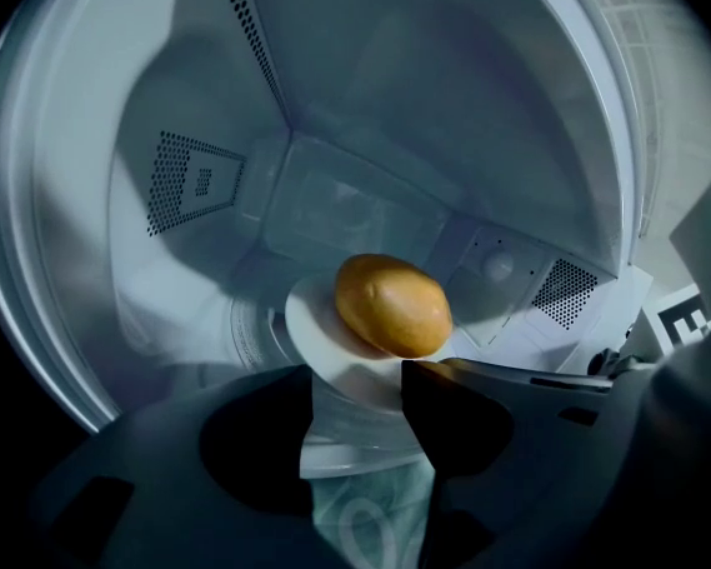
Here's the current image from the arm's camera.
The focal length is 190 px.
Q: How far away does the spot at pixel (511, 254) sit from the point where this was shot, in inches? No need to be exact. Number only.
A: 8
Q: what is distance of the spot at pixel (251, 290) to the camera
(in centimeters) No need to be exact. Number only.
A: 17
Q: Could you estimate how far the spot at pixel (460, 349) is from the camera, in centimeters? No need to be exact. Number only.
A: 23
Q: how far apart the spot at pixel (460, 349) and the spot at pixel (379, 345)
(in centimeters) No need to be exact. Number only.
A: 18
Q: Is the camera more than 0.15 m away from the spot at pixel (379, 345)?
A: no
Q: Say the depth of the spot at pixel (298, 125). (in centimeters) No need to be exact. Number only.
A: 18
